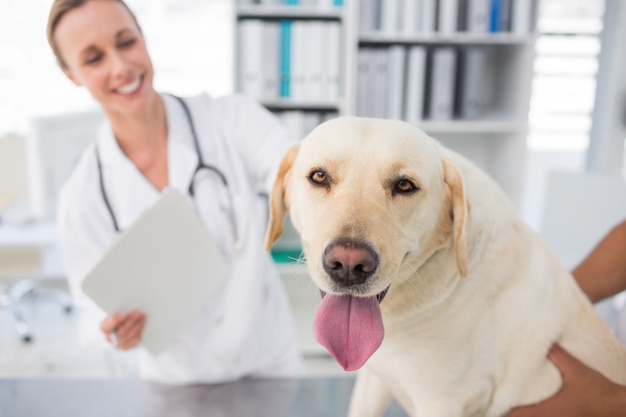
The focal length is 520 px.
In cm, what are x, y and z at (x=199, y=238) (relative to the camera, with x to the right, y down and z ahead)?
(-24, 6, 111)

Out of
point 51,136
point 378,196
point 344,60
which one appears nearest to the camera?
point 378,196

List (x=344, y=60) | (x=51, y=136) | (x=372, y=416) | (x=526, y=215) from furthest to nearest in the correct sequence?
(x=526, y=215), (x=344, y=60), (x=51, y=136), (x=372, y=416)

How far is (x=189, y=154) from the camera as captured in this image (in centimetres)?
121

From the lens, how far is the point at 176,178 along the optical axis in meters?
1.20

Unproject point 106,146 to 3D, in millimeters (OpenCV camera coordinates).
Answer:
(-475, -142, 1202)

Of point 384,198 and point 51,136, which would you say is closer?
point 384,198

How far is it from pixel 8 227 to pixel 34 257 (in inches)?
9.7

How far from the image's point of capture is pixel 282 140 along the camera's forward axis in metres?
1.23

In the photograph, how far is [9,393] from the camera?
1051 millimetres

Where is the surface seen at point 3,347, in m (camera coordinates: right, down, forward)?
(-1.63, 0.73, 2.75)

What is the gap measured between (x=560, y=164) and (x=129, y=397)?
3538mm

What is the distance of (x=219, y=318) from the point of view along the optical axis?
4.21ft

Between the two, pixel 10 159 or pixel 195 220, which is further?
pixel 10 159

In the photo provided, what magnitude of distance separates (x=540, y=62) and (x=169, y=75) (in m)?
2.18

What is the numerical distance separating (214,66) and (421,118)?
55.4 inches

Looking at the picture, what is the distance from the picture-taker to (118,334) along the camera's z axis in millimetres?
1080

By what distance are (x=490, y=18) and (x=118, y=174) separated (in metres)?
1.85

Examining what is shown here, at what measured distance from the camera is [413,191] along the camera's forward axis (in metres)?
0.66

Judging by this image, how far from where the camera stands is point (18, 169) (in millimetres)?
2754

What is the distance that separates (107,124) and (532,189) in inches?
132

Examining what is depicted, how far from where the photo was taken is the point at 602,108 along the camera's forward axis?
2.78 m

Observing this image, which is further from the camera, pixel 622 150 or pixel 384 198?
pixel 622 150
